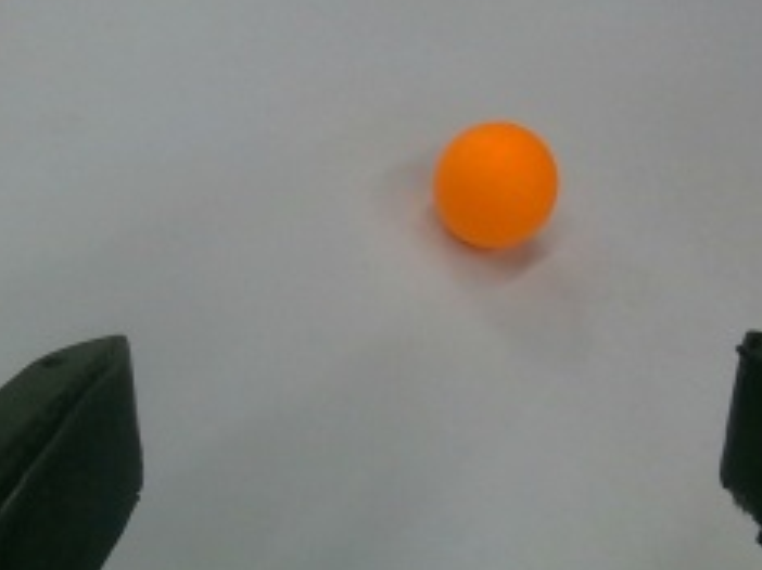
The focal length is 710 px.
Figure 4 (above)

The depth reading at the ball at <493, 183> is twenty-one centimetres.
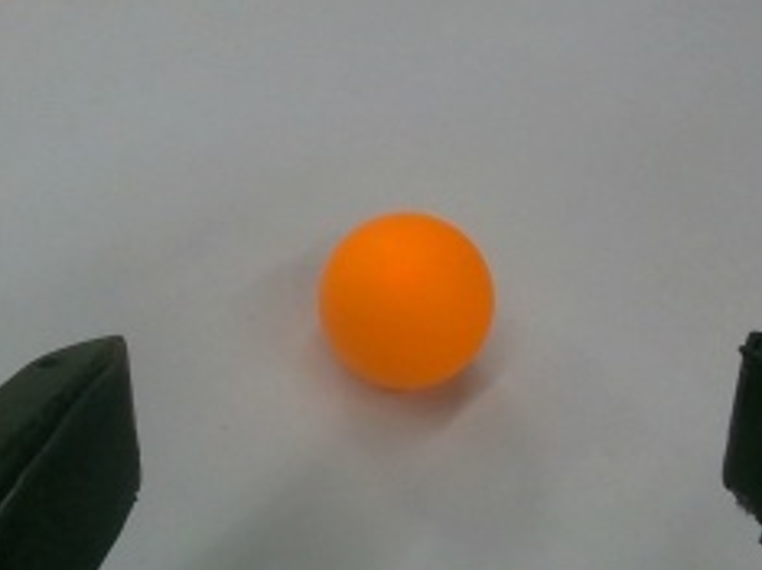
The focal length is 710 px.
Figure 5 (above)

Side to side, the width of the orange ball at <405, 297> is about four centimetres.
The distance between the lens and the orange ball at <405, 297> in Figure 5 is fifteen centimetres.
